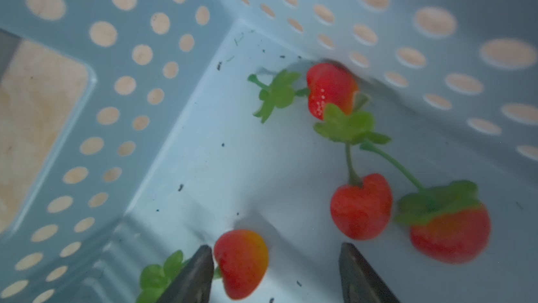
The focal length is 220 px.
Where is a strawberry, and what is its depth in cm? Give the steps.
Position in the image: (241, 251)
Endpoints: (220, 270), (268, 254)
Size in the image = sqrt((268 - 220)^2 + (270 - 254)^2) = 51 px
Real size: about 2.2 cm
Depth = focal length * real size / size in the image = 220 * 2.2 / 51 = 9.5 cm
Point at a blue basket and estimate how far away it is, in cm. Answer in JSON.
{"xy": [449, 9], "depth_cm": 4.6}
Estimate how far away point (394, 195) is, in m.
0.091
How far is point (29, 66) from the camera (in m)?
0.188
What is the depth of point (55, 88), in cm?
17.3
